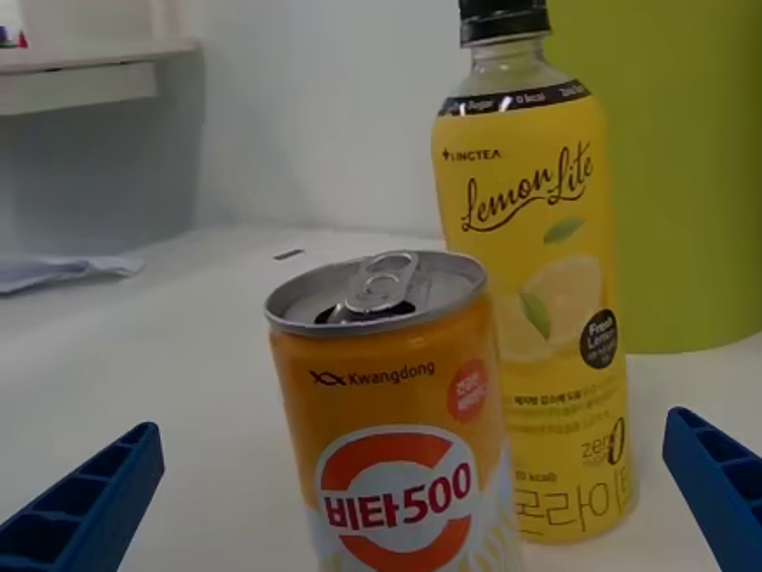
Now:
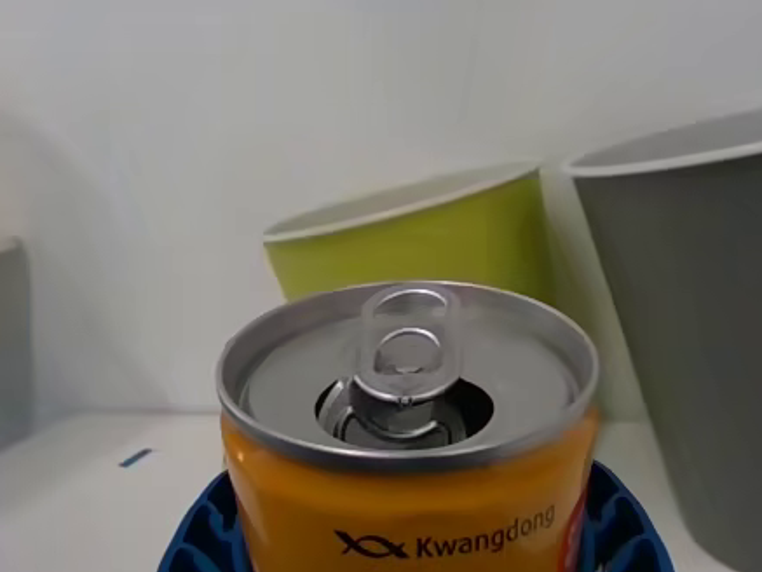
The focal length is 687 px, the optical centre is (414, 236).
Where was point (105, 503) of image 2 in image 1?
[260, 282]
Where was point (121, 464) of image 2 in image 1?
[275, 257]
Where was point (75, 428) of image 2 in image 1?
[233, 231]
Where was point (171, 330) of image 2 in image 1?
[334, 142]
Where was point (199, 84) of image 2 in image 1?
out of view
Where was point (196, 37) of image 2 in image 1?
out of view
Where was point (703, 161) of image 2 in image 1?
out of view
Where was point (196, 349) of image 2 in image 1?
[356, 163]
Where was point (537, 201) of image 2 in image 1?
out of view
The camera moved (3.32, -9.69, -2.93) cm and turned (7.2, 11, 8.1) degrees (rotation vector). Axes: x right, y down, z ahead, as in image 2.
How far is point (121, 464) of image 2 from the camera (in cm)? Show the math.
In image 1: (275, 257)
Lens distortion: small
Without the rotation = (275, 257) rotated by (-7.2, -11, -8.1) degrees = (139, 379)
Parallax in y = 379 - 464 = -85 px
Pixels from centre = 379 - 236 = 143 px
Depth = (focal length * move down - pixels from centre * move ahead) / parallax = (687 * (-9.69) - 143 * (-2.93)) / (-85) = (-6657.03 - (-418.99)) / (-85) = -6238.04 / (-85) = 73.4 cm
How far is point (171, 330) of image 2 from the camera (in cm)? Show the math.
In image 1: (334, 142)
Lens distortion: small
Without the rotation = (334, 142) rotated by (-7.2, -11, -8.1) degrees = (190, 249)
Parallax in y = 249 - 330 = -81 px
Pixels from centre = 249 - 236 = 13 px
Depth = (focal length * move down - pixels from centre * move ahead) / parallax = (687 * (-9.69) - 13 * (-2.93)) / (-81) = (-6657.03 - (-38.09)) / (-81) = -6618.94 / (-81) = 81.7 cm
